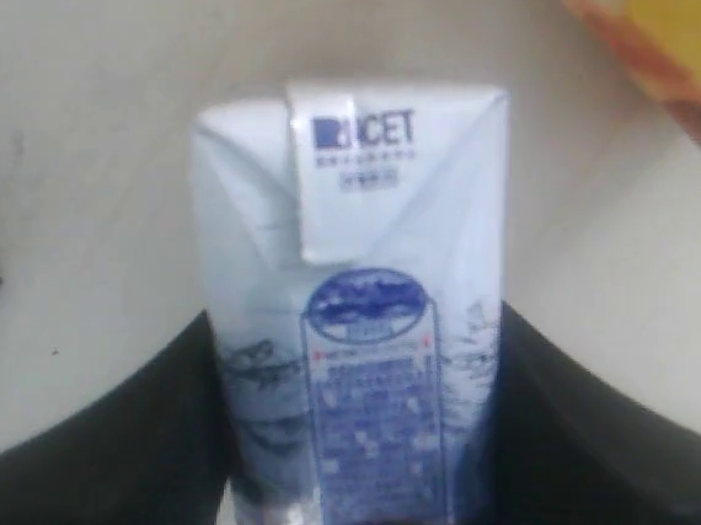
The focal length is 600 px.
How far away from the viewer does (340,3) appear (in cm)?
11.6

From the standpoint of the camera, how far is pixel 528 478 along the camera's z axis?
2.56 inches

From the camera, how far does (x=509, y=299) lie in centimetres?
13.8

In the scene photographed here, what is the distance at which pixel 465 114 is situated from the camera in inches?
2.86

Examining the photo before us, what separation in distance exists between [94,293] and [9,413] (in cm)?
3.4

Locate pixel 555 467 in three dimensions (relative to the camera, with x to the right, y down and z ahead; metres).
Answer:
(0.022, 0.022, 0.068)

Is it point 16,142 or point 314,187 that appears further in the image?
point 16,142

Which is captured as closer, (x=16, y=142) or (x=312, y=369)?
(x=312, y=369)

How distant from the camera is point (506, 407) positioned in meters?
0.088

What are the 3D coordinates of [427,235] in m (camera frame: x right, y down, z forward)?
(0.010, -0.003, 0.076)

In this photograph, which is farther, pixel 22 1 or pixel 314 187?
pixel 22 1

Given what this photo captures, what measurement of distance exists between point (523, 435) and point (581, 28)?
86 mm

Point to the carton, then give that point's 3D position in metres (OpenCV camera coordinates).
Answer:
(354, 331), at (0.001, 0.009, 0.079)

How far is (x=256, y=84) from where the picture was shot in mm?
119

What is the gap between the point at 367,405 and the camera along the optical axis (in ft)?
0.272

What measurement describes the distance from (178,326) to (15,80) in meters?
0.058

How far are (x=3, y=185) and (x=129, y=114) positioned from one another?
2.9 cm

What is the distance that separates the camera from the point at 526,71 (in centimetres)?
12.3
